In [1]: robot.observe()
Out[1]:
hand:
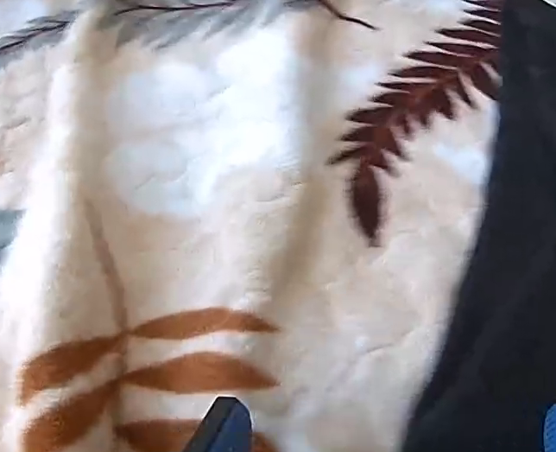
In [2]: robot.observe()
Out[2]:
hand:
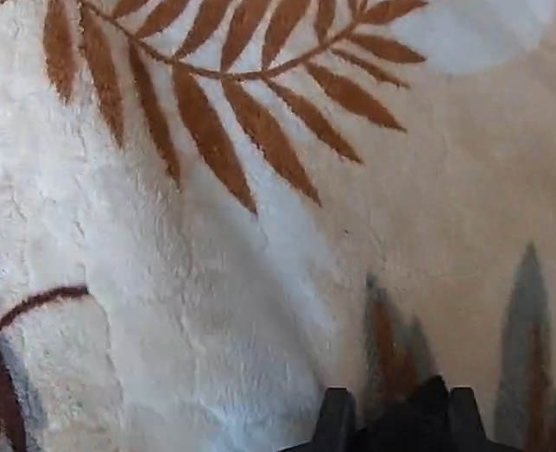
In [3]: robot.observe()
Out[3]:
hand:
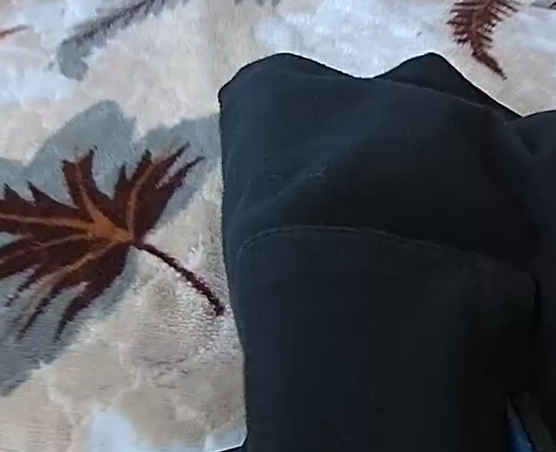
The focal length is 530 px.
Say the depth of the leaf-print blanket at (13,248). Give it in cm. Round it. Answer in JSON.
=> {"result_cm": 20}
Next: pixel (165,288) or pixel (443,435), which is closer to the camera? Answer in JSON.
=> {"result": "pixel (443,435)"}
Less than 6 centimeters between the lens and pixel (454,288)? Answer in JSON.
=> {"result": false}
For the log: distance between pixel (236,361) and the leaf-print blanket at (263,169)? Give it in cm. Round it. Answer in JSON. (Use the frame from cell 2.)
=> {"result_cm": 6}
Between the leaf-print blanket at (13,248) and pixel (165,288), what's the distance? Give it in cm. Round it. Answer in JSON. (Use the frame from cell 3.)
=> {"result_cm": 7}
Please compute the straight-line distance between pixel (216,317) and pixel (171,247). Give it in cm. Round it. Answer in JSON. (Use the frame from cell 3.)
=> {"result_cm": 3}
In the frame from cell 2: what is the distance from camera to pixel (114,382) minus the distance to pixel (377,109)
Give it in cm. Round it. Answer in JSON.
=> {"result_cm": -3}
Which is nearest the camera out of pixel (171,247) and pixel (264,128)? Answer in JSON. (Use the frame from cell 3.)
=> {"result": "pixel (264,128)"}
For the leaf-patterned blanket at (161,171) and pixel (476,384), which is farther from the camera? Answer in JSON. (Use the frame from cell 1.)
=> {"result": "leaf-patterned blanket at (161,171)"}
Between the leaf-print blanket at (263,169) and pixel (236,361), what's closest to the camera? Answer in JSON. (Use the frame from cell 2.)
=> {"result": "pixel (236,361)"}
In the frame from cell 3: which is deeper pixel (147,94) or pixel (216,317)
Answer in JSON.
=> {"result": "pixel (147,94)"}
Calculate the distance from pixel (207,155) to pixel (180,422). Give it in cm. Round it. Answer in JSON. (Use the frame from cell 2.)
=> {"result_cm": 8}
